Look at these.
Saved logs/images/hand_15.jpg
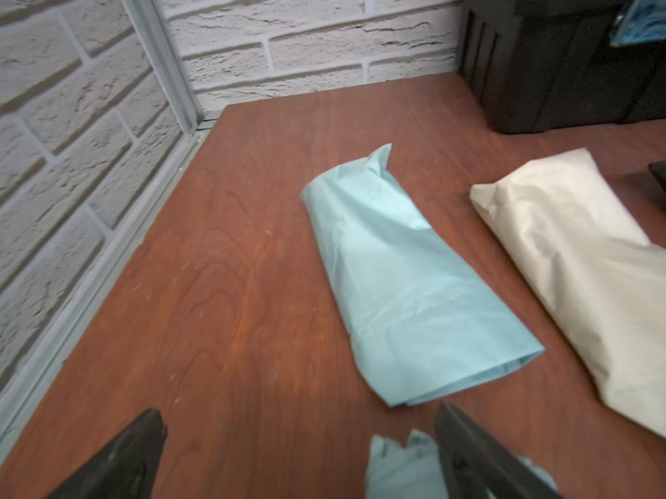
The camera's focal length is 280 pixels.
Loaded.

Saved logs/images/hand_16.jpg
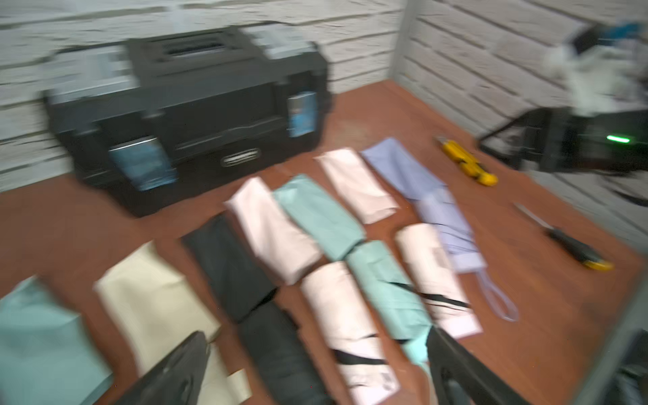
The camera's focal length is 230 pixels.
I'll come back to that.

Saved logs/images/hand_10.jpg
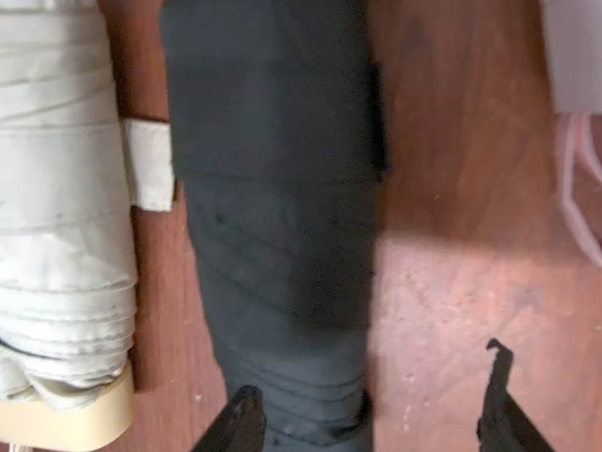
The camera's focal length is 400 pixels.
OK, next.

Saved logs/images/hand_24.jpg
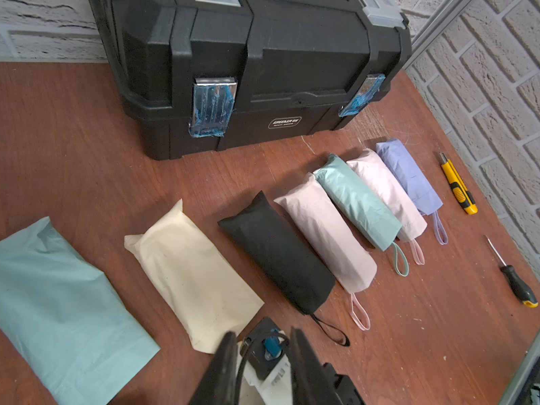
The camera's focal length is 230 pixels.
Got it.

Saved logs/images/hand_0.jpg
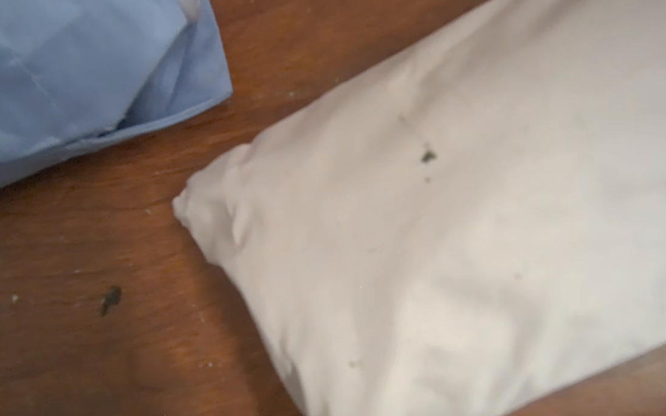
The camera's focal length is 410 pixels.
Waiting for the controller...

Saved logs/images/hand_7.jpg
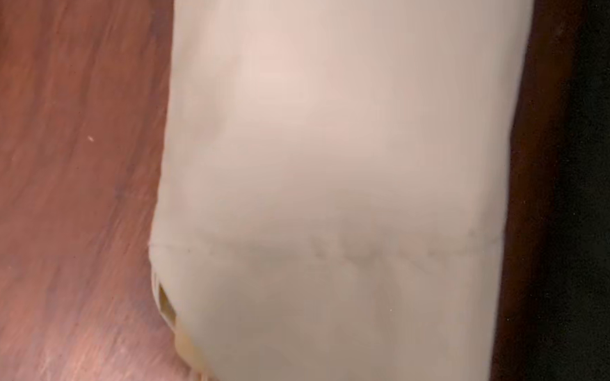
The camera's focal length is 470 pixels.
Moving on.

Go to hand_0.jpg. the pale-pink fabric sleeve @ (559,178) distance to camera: 7.7 centimetres
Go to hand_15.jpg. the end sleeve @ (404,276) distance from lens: 16.4 centimetres
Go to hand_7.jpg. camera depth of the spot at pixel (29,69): 11.1 centimetres
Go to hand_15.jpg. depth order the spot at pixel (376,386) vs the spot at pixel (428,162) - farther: the spot at pixel (428,162)
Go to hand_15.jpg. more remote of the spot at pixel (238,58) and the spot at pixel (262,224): the spot at pixel (238,58)
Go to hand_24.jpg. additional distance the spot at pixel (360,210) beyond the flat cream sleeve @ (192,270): 12.0 centimetres
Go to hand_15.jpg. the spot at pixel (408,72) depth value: 44.6 centimetres
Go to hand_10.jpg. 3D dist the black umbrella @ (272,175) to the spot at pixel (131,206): 8.8 centimetres
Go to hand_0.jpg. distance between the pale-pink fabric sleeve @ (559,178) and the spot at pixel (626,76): 2.4 centimetres
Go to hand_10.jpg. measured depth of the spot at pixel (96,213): 15.5 centimetres
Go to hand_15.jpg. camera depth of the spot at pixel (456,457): 8.5 centimetres
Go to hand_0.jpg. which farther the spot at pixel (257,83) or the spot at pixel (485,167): the spot at pixel (257,83)
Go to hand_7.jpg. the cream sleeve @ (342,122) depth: 8.7 centimetres
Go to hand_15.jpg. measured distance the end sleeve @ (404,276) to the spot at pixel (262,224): 14.4 centimetres
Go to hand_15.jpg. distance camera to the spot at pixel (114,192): 32.2 centimetres
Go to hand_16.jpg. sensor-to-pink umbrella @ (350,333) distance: 27.7 centimetres
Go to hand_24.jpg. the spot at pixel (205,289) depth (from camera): 26.6 centimetres
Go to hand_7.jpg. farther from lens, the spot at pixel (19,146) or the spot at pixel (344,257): the spot at pixel (19,146)
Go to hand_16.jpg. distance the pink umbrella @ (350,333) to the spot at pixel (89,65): 46.9 centimetres
